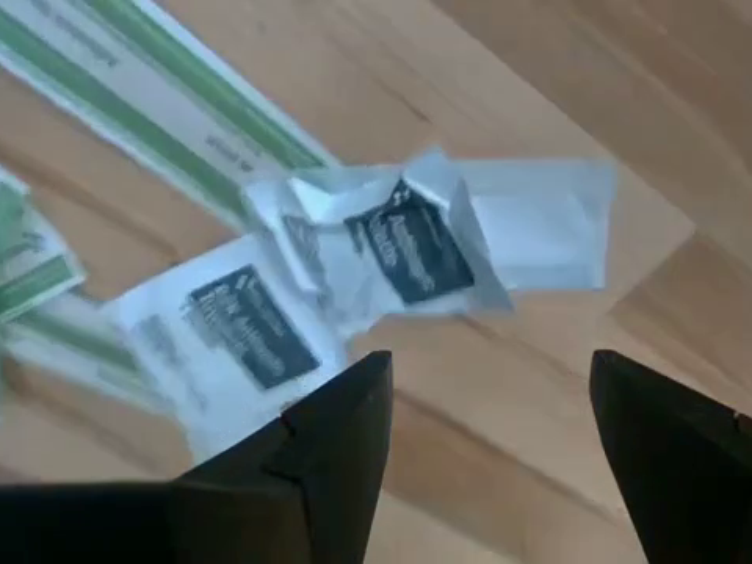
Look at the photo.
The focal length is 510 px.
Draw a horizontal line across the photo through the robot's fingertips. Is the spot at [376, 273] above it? yes
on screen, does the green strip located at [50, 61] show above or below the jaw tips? above
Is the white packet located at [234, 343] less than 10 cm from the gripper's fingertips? yes
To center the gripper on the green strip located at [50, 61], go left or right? left
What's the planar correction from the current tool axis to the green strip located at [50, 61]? 102 mm left and 63 mm up
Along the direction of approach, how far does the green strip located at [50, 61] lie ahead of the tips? roughly 29 mm
